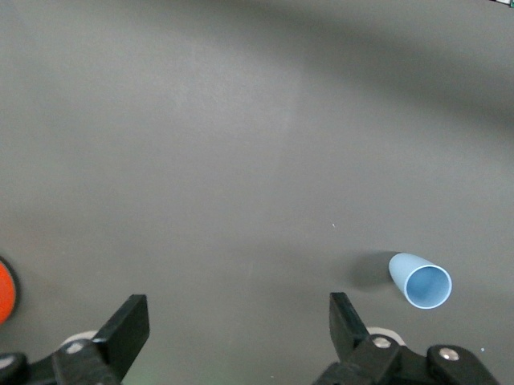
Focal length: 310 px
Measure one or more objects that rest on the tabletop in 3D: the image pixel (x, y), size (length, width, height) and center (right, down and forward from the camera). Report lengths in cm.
- light blue cup: [425, 285], [8.1, 8.0, 9.8], [29.5, 15.3, 56.9] cm

